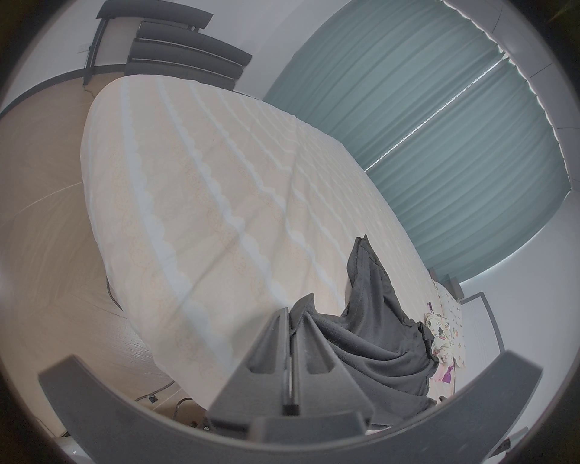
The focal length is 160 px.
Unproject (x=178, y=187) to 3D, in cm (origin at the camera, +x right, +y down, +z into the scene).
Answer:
(-11.3, -4.5, 13.7)

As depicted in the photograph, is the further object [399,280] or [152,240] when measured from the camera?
[399,280]

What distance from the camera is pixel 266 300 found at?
0.463ft

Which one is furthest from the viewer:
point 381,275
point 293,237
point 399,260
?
point 399,260

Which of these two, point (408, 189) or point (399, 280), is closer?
point (399, 280)

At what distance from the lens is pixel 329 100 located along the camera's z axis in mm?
1350

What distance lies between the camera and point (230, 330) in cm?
10.8

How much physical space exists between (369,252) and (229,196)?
30.8 centimetres

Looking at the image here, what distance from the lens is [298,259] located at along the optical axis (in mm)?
195

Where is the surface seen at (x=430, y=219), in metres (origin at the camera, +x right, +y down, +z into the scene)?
(1.416, -0.129, 1.234)

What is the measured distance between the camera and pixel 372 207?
623 millimetres

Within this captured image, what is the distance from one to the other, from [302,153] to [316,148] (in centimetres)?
17.6

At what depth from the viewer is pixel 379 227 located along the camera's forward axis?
0.538 m

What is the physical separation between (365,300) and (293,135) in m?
0.483

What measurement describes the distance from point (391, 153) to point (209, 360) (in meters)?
1.781

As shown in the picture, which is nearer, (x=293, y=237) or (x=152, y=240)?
(x=152, y=240)

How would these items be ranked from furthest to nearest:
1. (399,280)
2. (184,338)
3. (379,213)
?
(379,213)
(399,280)
(184,338)

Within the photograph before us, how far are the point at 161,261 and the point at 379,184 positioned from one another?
5.727 feet

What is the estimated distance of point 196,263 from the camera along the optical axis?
0.118 metres

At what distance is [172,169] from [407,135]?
1771mm

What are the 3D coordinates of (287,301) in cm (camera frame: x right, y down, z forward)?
(-0.1, 7.2, 15.4)

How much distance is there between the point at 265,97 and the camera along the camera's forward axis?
170.4 cm

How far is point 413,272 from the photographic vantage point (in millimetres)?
628
